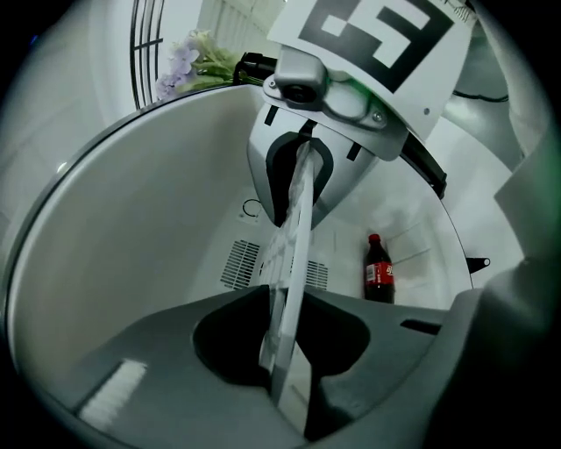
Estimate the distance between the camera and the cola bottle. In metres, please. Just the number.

0.23

